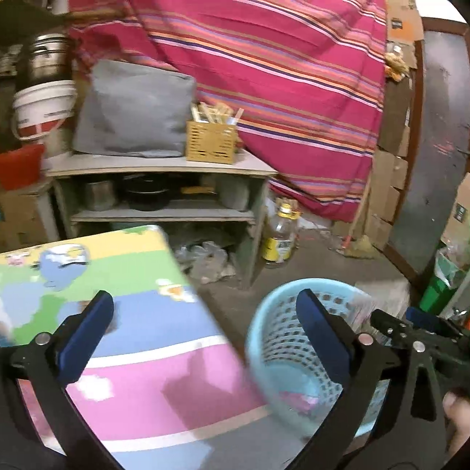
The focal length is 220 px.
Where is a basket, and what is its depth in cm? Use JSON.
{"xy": [210, 141], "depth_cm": 68.2}
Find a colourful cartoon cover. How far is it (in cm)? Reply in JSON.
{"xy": [164, 391], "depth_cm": 18.9}
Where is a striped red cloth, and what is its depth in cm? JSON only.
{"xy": [303, 67], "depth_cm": 84.8}
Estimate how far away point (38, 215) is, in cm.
55.1
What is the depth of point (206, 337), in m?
0.253
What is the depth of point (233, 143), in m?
0.687
